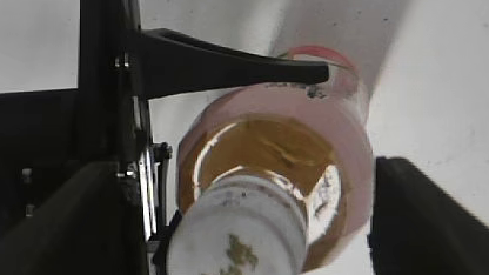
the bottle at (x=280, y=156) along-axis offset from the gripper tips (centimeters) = 2.4
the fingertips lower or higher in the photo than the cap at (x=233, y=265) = higher
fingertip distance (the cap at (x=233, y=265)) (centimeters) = 1.3
